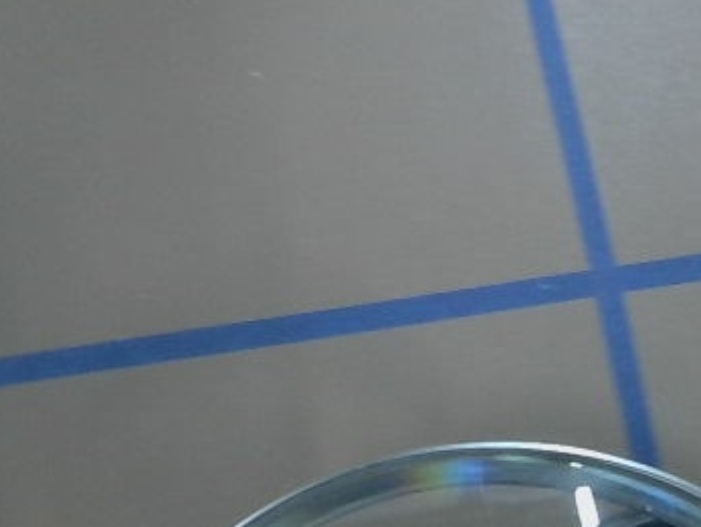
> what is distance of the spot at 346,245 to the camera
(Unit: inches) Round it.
14
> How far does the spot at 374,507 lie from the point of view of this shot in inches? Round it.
9
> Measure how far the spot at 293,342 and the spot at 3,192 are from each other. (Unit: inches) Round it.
5
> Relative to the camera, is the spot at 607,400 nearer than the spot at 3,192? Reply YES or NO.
YES
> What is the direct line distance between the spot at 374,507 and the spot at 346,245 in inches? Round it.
5
